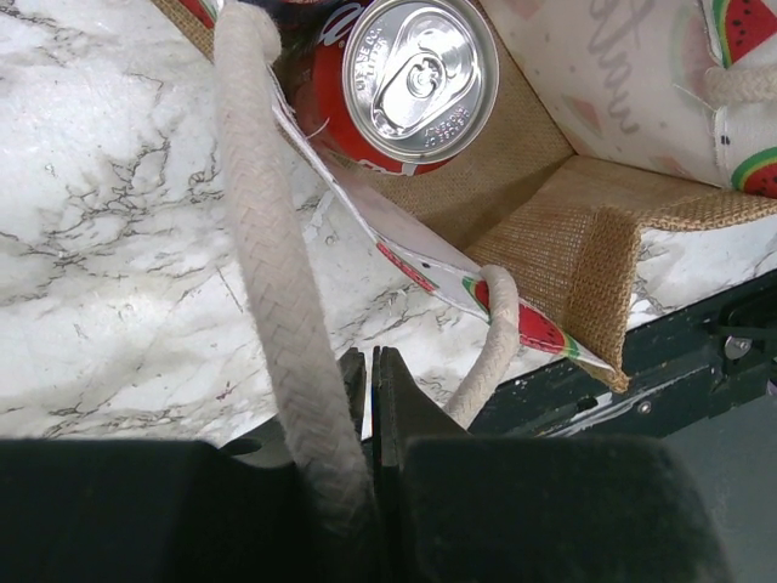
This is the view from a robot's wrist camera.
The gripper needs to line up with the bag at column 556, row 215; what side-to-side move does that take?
3.4 in right
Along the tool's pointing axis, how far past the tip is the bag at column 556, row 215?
3.8 in
